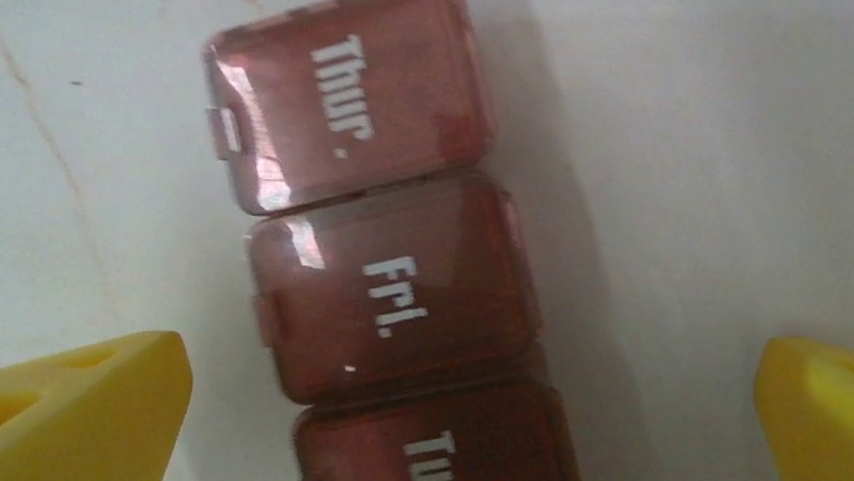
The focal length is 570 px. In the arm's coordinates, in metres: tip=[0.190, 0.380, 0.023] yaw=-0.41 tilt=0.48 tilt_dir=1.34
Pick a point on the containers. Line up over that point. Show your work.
Containers: at (379, 274)
Spot straight below the gripper: (471, 362)
Gap right in the image ≈ -0.013 m
Gap up in the image ≈ 0.016 m
Image right, in the arm's axes = (cos(yaw), sin(yaw)) = (cos(-0.41), sin(-0.41)) = (0.917, -0.399)
Image up, in the arm's axes = (-sin(yaw), cos(yaw)) = (0.399, 0.917)
Move = gap right × image right + gap up × image up = -0.013 × (0.917, -0.399) + 0.016 × (0.399, 0.917) = (-0.006, 0.020) m
New position = tip + move = (0.190, 0.380) + (-0.006, 0.020) = (0.184, 0.400) m
Length of the move = √((-0.006)² + 0.020²) = 0.021 m
Lined up to begin with (within 0.02 m)? 0.021 ≥ 0.02, so no
